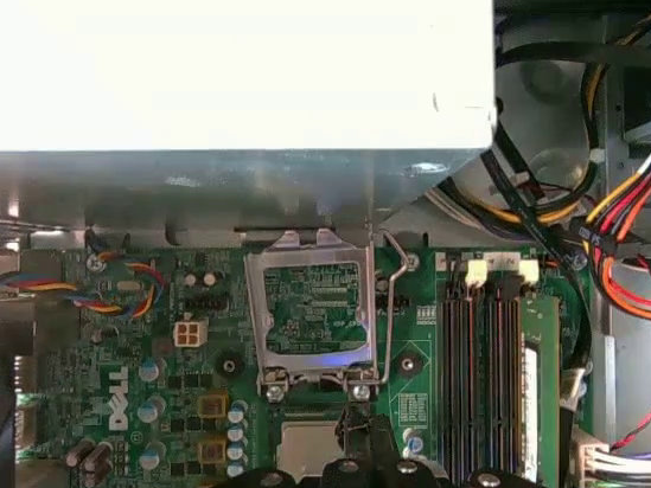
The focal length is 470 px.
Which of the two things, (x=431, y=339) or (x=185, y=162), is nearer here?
(x=185, y=162)

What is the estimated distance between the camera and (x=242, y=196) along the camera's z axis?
105 millimetres

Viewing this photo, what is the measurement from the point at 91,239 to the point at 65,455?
0.092 m

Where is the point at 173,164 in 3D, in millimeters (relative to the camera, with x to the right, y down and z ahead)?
(-23, -12, 70)

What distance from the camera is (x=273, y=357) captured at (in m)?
0.193

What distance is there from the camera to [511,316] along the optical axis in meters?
0.194

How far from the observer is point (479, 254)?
199 millimetres

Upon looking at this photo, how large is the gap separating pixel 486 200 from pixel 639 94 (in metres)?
0.077

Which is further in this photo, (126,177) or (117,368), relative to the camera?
(117,368)

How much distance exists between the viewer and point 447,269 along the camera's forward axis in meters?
0.196

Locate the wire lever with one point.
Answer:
(390, 313)

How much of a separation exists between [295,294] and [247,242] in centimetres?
3.1

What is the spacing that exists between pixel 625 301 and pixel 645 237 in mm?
49

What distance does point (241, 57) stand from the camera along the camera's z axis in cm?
6.0

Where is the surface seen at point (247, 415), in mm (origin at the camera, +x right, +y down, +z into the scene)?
(-33, 73, 199)

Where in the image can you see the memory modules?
(496, 373)

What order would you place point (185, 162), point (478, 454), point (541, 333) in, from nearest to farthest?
point (185, 162), point (541, 333), point (478, 454)

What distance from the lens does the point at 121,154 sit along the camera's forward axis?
0.063 m

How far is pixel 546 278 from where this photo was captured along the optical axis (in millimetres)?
201
